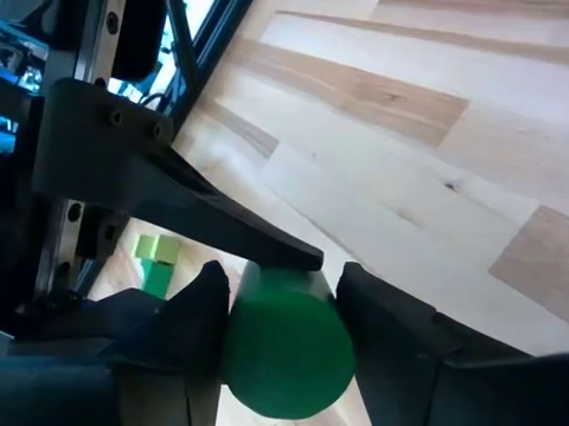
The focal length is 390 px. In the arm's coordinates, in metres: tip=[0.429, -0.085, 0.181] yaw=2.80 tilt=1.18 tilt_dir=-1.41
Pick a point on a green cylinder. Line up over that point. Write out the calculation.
Green cylinder: pixel (270, 326)
Spot straight below the gripper: (281, 283)
Error right in the image ≈ 0.010 m, ignoring height (the point only appears left of the landing spot because of the viewpoint)
Error up in the image ≈ -0.019 m
Image right, in the arm's axes = (cos(yaw), sin(yaw)) = (cos(2.80), sin(2.80)) = (-0.942, 0.335)
Image up, in the arm's axes = (-sin(yaw), cos(yaw)) = (-0.335, -0.942)
Move = error right · image right + error up · image up = 0.010 · (-0.942, 0.335) + (-0.019) · (-0.335, -0.942) = (-0.003, 0.021) m
Target = tip + move = (0.429, -0.085) + (-0.003, 0.021) = (0.426, -0.064) m
Distance to move = √((-0.003)² + 0.021²) = 0.021 m
Already lined up (within 0.02 m)? 0.021 ≥ 0.02, so no
